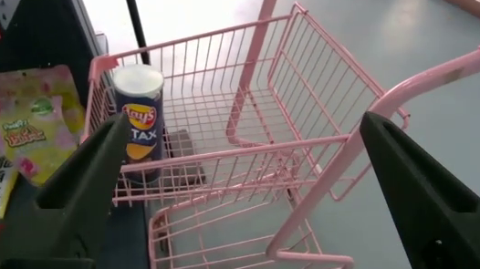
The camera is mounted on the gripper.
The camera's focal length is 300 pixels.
In the real world, how wide is the pale round lid @ (137, 78)? Answer: 0.067 meters wide.
i need the depth for the pale round lid @ (137, 78) Answer: Estimated at 0.405 meters.
